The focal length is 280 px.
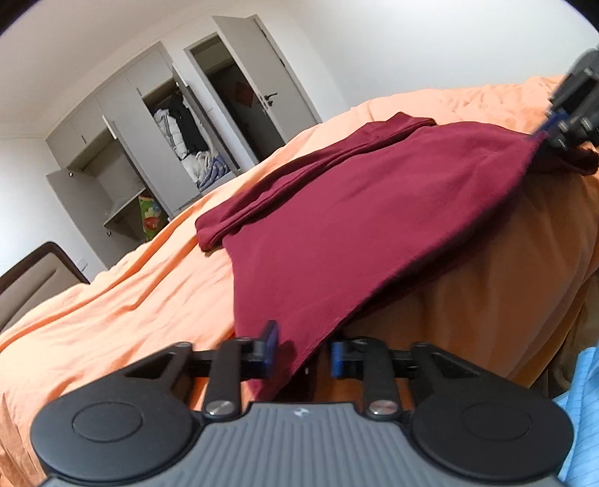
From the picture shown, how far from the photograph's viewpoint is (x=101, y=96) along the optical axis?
2.08m

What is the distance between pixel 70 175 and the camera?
2.33 m

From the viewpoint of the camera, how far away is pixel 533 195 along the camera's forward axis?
0.569 feet

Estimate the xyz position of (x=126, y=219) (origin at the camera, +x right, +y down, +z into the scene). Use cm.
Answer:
(-239.1, -54.3, 325.3)

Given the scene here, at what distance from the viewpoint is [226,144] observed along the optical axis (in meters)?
2.75

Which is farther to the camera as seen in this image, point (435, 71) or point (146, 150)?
point (146, 150)

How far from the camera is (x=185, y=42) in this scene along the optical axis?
215.3 centimetres

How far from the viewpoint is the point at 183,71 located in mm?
2297

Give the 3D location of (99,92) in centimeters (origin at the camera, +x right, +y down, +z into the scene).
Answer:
(-224.1, -185.1, 205.6)

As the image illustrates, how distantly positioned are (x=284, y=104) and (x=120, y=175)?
2357 mm

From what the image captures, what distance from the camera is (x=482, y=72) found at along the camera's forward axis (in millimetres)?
1153

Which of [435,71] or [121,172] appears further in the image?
[121,172]

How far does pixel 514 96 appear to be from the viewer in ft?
1.03

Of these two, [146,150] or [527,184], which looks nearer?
[527,184]

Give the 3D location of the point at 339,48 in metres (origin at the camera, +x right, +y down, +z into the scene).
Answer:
(0.384, -2.104, 2.186)

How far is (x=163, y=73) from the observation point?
2.23m

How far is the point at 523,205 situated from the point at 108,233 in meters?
3.56

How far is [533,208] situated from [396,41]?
7.224 ft

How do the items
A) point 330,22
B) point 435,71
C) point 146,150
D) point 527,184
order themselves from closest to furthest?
point 527,184 → point 435,71 → point 330,22 → point 146,150

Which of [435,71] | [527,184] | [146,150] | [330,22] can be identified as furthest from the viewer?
[146,150]

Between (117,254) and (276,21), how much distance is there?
3.28 meters

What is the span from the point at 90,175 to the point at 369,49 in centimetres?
357.6

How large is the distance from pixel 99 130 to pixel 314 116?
2.51 meters
